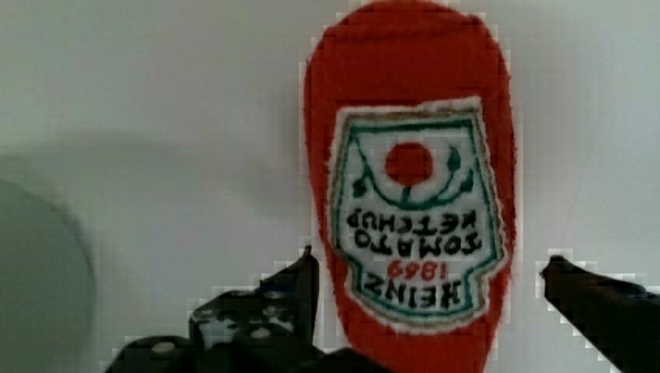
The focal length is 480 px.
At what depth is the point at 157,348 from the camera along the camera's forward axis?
9.6 cm

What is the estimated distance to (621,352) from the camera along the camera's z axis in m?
0.128

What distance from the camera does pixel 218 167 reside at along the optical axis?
191mm

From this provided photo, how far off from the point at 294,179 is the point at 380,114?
0.058 meters

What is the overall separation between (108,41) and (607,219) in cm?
21.4

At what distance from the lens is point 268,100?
0.640 feet

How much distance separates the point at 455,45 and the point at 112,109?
13.4 cm

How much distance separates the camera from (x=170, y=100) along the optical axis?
193mm

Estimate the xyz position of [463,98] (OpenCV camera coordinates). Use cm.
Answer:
(3.8, -2.5, 14.5)

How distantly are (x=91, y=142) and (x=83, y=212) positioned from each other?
0.028 meters

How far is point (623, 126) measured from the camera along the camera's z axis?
0.198 m

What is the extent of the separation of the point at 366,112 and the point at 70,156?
0.121m

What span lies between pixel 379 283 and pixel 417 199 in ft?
0.098

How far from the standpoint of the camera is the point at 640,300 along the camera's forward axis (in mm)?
124

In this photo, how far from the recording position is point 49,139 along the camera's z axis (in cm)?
18.9

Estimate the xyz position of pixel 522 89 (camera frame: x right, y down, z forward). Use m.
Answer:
(0.077, -0.038, 0.200)

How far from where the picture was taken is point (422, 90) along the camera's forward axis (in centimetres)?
14.6

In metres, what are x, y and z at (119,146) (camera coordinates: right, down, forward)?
(-0.086, -0.014, 0.190)
